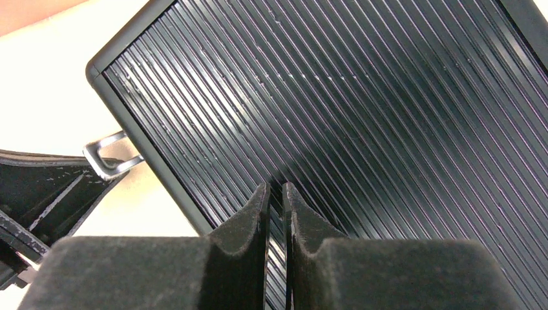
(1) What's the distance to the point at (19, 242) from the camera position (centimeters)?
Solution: 15.9 centimeters
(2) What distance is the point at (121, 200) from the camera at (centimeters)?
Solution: 24.4 centimeters
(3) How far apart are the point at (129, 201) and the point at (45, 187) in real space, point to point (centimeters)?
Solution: 7.1 centimeters
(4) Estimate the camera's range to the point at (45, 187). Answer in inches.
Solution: 7.0 inches
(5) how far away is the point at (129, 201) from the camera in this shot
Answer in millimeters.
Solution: 243 millimeters
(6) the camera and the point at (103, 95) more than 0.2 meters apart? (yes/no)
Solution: no
